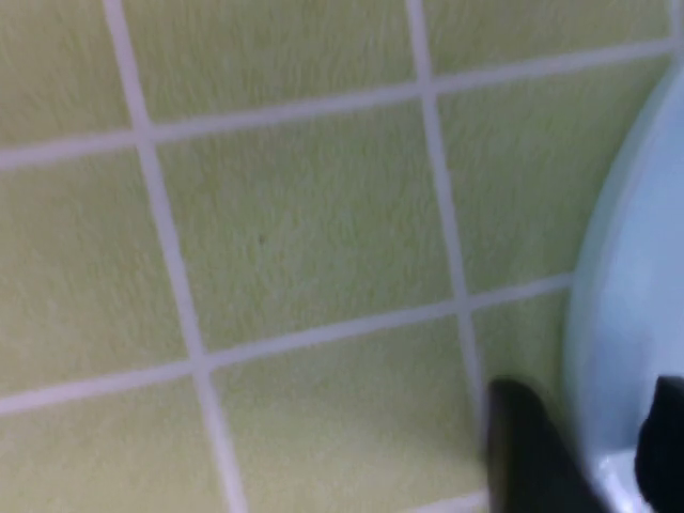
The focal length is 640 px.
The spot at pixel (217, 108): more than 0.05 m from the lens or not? yes
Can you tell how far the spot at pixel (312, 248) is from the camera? about 0.122 m
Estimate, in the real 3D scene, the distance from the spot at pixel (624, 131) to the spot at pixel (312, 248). about 0.068 m
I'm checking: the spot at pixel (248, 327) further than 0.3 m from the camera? no
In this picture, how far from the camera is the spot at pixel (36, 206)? about 0.113 m
